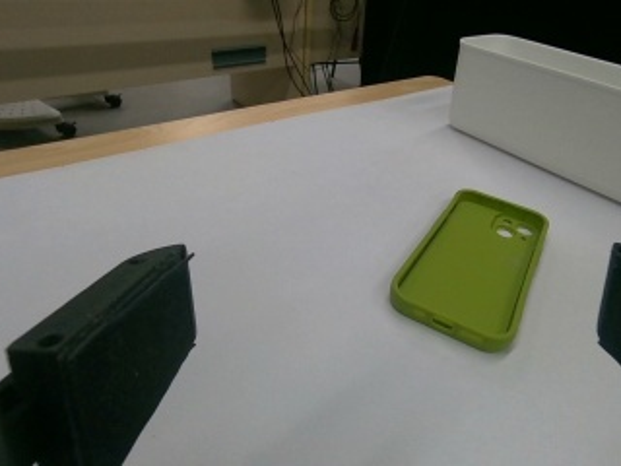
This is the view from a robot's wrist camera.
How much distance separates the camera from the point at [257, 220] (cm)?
The depth is 31.5 centimetres.
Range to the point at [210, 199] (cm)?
Somewhere near 33.5 centimetres.
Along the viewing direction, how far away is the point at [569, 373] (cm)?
About 21.2 centimetres.
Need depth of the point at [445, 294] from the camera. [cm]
Its depth is about 25.4 centimetres.
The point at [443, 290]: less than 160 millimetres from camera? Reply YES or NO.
NO
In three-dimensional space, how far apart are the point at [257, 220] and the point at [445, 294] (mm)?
Approximately 144 millimetres.
